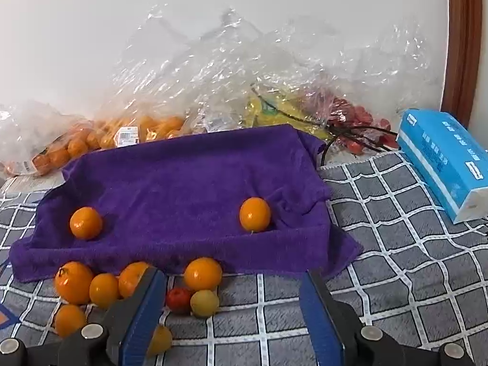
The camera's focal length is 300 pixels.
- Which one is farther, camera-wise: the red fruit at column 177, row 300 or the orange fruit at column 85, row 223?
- the orange fruit
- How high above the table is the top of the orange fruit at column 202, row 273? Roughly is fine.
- approx. 0.02 meters
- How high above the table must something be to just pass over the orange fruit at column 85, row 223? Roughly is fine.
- approx. 0.03 meters
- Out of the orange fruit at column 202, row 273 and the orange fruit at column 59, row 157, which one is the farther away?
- the orange fruit at column 59, row 157
